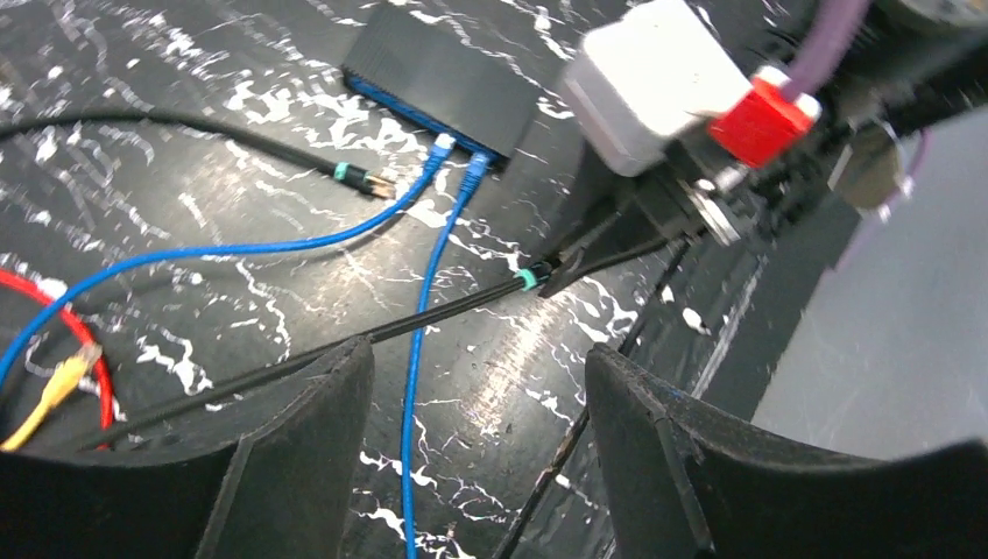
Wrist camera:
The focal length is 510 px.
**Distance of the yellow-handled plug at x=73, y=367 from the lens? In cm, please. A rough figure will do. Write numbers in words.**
Thirty-one centimetres

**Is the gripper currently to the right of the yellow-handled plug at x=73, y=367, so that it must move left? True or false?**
True

